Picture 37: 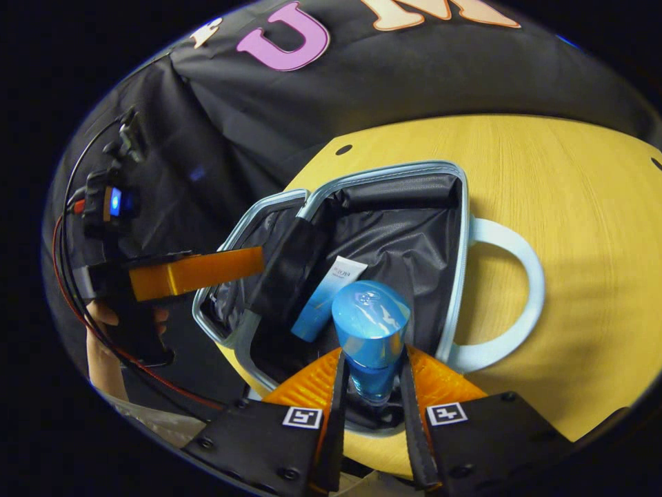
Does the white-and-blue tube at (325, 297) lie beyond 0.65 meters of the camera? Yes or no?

No.

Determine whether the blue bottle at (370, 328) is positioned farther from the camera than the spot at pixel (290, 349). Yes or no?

No.

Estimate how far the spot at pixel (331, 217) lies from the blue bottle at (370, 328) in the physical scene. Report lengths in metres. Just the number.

0.316

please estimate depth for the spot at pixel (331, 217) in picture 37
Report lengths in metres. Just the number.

0.383

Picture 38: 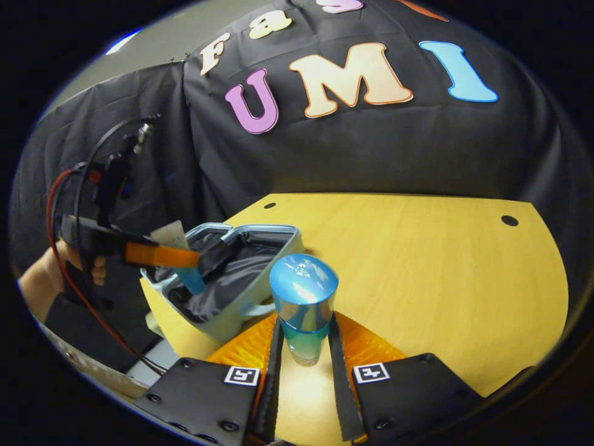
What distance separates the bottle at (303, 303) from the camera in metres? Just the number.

0.082

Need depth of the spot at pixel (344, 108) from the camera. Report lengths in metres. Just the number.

0.566

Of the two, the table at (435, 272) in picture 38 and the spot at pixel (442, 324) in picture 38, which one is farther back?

table at (435, 272) in picture 38

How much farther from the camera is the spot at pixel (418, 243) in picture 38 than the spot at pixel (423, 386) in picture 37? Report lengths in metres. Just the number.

0.318

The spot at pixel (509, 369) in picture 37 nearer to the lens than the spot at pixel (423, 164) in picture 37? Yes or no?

Yes.

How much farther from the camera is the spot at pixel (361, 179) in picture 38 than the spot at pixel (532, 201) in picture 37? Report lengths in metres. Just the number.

0.492

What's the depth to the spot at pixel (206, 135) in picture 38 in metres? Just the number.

0.966

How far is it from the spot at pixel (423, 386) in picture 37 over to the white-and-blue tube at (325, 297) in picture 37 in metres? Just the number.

0.234

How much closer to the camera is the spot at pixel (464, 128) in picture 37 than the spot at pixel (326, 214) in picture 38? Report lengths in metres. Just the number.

0.283

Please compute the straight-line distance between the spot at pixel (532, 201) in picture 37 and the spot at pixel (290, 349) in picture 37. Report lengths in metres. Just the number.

0.429

